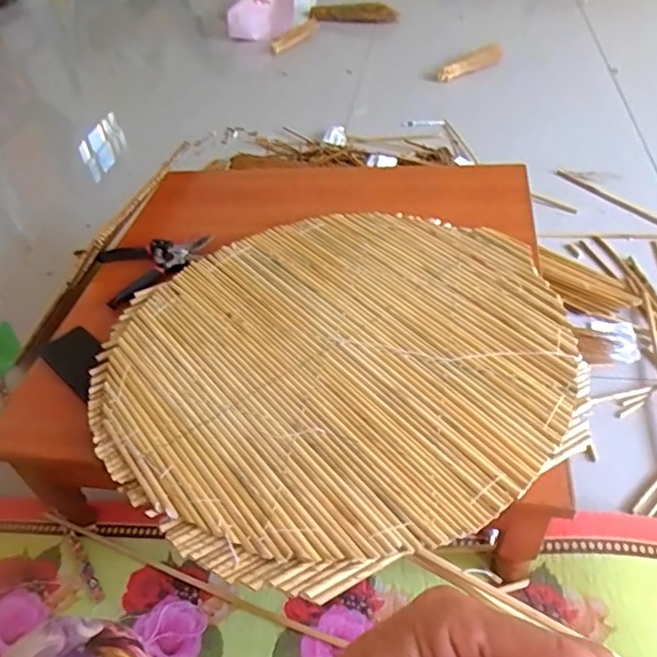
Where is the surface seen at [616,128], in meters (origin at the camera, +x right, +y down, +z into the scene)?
(0.758, -0.523, 1.587)

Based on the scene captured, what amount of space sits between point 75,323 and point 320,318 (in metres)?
0.366

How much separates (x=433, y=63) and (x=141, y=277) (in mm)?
1455

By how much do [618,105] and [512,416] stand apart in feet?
4.448

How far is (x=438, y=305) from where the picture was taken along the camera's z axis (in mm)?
768

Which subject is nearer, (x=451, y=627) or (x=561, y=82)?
(x=451, y=627)

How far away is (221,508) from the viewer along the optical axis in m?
0.569

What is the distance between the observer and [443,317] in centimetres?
74.8

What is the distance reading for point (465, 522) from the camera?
1.804 feet

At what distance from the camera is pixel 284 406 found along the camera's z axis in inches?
26.11

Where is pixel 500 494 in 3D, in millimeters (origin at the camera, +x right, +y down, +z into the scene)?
(171, 166, 568)

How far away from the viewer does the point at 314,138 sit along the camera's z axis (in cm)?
167.1

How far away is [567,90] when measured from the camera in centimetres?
171.4

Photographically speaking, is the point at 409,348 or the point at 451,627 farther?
the point at 409,348

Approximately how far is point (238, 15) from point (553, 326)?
2.083m

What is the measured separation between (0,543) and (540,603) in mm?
763

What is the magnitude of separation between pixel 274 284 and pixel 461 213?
340 millimetres

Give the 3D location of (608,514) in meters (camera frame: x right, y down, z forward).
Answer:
(0.382, 0.255, 0.784)

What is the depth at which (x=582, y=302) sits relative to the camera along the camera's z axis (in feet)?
3.590

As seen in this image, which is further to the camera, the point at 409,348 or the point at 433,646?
the point at 409,348

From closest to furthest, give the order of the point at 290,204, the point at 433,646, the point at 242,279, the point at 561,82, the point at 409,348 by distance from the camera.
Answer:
the point at 433,646
the point at 409,348
the point at 242,279
the point at 290,204
the point at 561,82

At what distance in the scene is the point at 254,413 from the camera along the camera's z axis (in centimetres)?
66.0

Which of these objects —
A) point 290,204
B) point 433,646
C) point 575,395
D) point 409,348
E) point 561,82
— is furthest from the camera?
point 561,82
